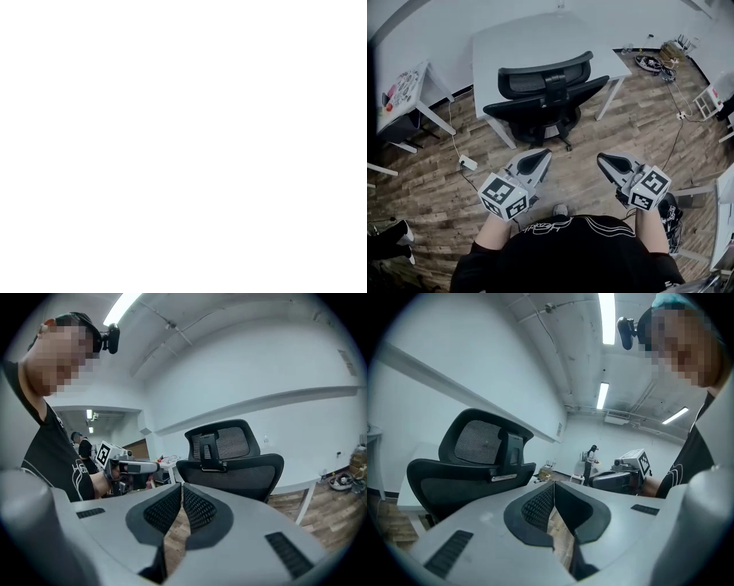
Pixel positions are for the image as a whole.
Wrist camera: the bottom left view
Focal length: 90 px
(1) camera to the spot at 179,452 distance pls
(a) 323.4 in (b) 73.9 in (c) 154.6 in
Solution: (b)
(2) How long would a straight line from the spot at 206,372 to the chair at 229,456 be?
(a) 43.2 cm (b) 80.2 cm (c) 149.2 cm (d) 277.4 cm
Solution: (c)
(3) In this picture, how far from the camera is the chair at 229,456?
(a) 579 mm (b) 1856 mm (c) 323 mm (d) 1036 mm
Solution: (c)
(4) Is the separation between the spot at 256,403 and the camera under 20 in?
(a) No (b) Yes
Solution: (a)
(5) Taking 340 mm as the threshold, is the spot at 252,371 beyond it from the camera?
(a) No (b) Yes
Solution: (b)
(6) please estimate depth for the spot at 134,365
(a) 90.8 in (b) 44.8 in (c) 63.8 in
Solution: (c)
